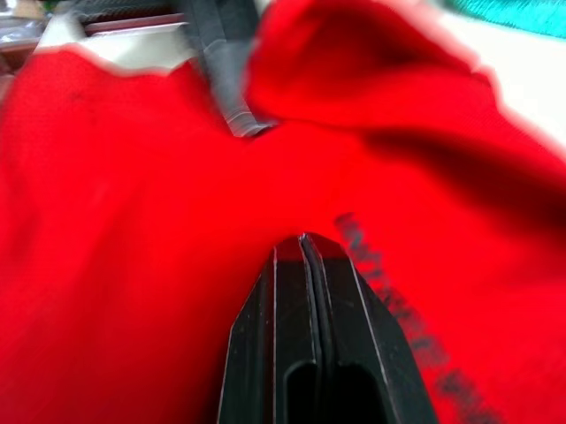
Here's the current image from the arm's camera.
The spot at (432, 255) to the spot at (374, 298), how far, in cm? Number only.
4.0
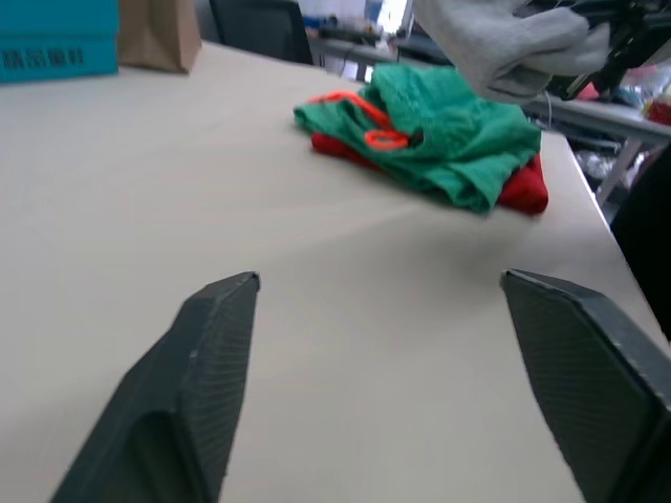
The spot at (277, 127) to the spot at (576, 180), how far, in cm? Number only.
36.7
